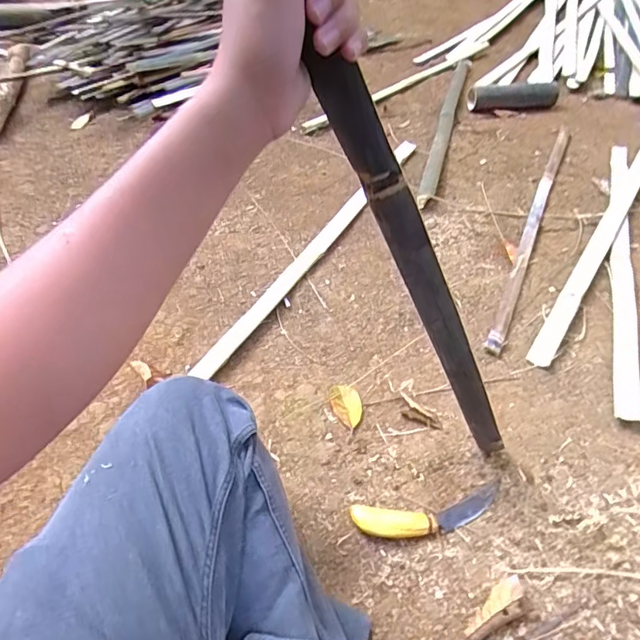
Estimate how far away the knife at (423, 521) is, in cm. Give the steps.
Opposite edges: (351, 519), (497, 494)
Real size parallel to the image plane ≈ 19.6 cm
Size in the image = sqrt((497 - 351)^2 + (519 - 494)^2) = 148 px
Focal length ≈ 510 px
Depth = focal length * real size / size in the image = 510 * 19.6 / 148 = 67.5 cm
